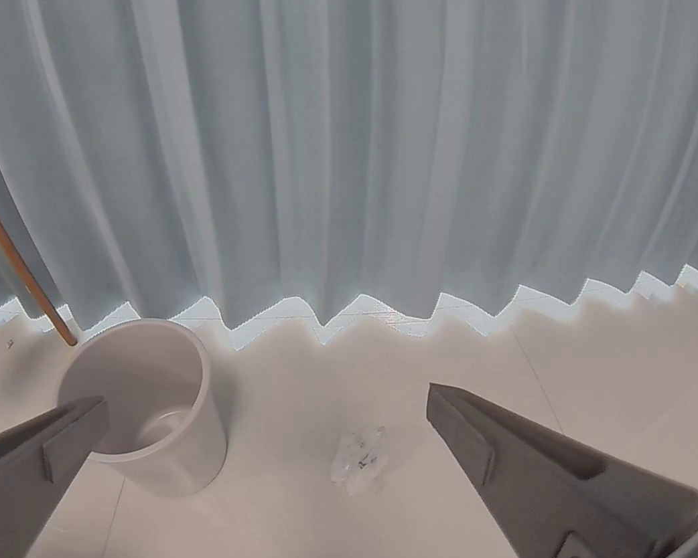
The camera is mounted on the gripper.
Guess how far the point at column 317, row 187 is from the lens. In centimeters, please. That's 56.7 centimeters.
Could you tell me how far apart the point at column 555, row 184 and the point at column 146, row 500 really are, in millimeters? Best guess: 957 millimeters.
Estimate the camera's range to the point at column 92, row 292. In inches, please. About 27.6 inches from the camera.
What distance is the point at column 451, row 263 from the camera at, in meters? It's roughly 0.743 meters from the lens.
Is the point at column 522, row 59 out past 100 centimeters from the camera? no
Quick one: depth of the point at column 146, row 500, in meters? About 0.485 meters.
